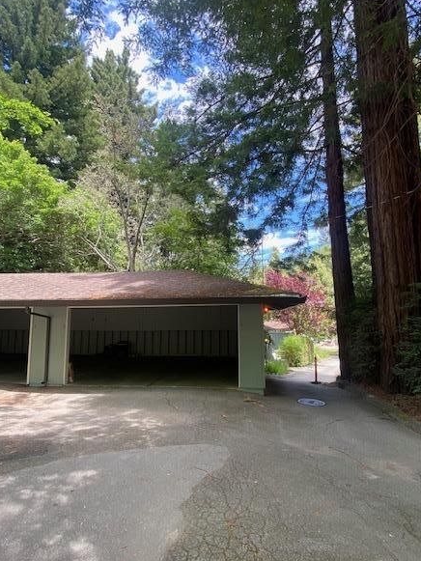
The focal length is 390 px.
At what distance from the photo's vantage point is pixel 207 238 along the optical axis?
14140 mm

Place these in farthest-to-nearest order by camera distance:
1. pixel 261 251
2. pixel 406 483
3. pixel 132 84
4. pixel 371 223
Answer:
pixel 132 84 → pixel 261 251 → pixel 371 223 → pixel 406 483

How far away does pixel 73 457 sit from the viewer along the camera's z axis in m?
4.66

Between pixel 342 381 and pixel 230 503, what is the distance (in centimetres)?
954

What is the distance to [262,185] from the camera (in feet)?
37.2

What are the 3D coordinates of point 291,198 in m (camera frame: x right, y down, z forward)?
(2.62, -2.67, 12.64)

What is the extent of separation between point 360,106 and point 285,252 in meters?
5.86

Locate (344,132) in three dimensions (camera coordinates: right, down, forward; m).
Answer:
(4.27, -4.72, 12.44)

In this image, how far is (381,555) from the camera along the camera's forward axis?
2.70 metres

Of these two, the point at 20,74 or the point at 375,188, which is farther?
the point at 20,74

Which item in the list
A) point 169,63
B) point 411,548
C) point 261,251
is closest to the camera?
point 411,548

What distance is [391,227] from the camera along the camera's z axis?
856 centimetres

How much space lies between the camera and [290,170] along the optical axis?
465 inches

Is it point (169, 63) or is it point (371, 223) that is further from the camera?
point (371, 223)

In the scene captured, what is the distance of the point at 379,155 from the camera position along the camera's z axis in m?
8.61

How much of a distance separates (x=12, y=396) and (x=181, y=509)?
6.75m

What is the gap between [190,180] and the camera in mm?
12039

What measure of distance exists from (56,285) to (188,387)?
16.3ft

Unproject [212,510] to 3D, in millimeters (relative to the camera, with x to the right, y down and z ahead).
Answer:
(21, 2007, 3377)

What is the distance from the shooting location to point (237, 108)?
10930 mm

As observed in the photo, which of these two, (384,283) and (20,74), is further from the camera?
(20,74)

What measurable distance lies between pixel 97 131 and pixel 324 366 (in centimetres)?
1980

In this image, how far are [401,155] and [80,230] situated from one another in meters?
15.2
